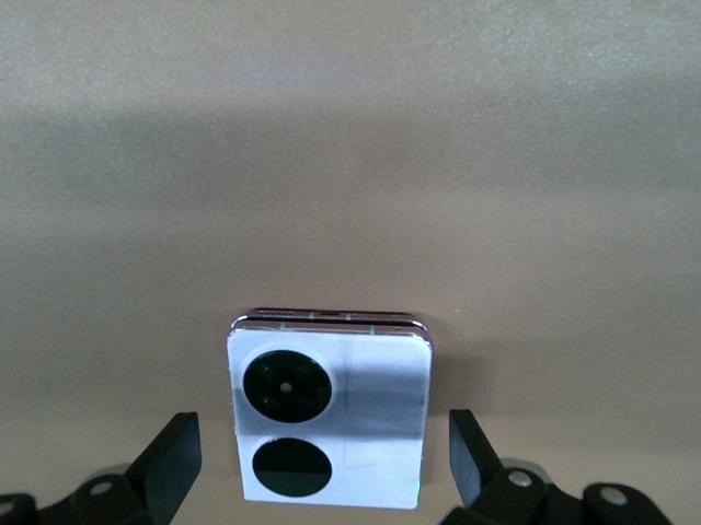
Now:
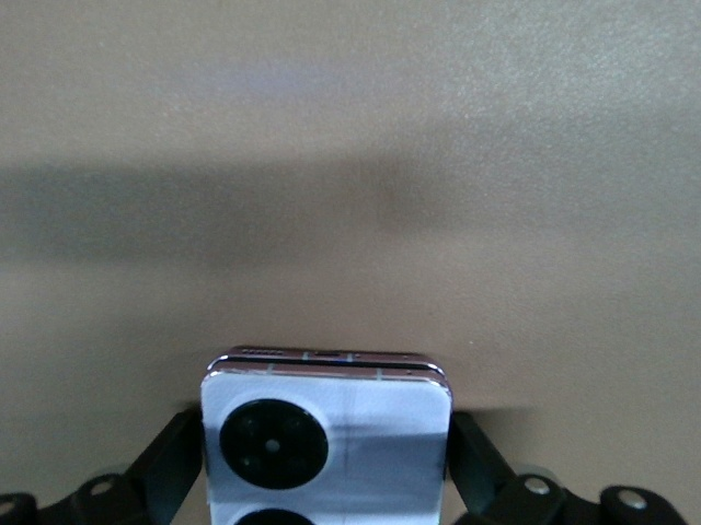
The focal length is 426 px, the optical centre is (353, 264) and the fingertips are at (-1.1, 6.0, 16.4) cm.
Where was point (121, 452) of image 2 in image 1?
[160, 390]
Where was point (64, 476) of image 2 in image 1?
[114, 406]
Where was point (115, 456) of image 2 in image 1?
[155, 393]
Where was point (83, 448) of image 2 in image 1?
[131, 385]
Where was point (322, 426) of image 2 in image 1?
[326, 372]
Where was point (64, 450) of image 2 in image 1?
[113, 385]
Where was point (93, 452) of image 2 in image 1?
[139, 388]
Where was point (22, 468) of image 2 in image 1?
[79, 399]
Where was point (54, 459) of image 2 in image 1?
[105, 393]
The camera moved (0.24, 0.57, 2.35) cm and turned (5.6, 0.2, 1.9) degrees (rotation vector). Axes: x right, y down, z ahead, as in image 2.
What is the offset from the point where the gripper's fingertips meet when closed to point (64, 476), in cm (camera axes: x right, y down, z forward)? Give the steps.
Match in image 1: (114, 406)
Lens distortion: small
With the camera's turn undone = (114, 406) rotated by (-5.6, -0.2, -1.9) degrees = (108, 463)
Shift in x = 108 - 64 = 44 px
Pixels from centre = 108 - 353 = -245 px
Depth = (focal length * move right - pixels from centre * move ahead) / shift = (426 * 0.24 - (-245) * 2.35) / 44 = (102.24 - (-575.75)) / 44 = 677.99 / 44 = 15.4 cm
Right of the camera ~ -10.6 cm
Down from the camera ~ 7.8 cm
From the fingertips = (right, down, depth) - fingertips = (-10.6, 7.8, 15.4) - (-1.1, 6.0, 16.4) = (-9.5, 1.8, -1.0) cm
If I closed now, would that point be between the fingertips? no
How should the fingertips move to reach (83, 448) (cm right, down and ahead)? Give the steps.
Match in image 1: (131, 385)
Lens distortion: small
With the camera's turn undone = (131, 385) rotated by (-5.6, -0.2, -1.9) degrees = (126, 439)
Shift in x = 126 - 83 = 43 px
Pixels from centre = 126 - 353 = -227 px
Depth = (focal length * move right - pixels from centre * move ahead) / shift = (426 * 0.24 - (-227) * 2.35) / 43 = (102.24 - (-533.45)) / 43 = 635.69 / 43 = 14.8 cm
Right of the camera ~ -9.5 cm
Down from the camera ~ 6.5 cm
From the fingertips = (right, down, depth) - fingertips = (-9.5, 6.5, 14.8) - (-1.1, 6.0, 16.4) = (-8.4, 0.5, -1.6) cm
If I closed now, would that point be between the fingertips? no
